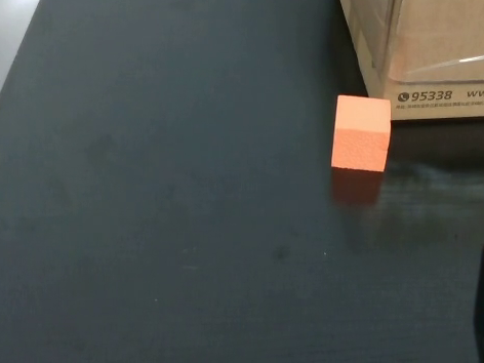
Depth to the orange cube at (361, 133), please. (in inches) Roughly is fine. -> 16 in
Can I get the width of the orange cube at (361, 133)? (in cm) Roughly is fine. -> 4 cm
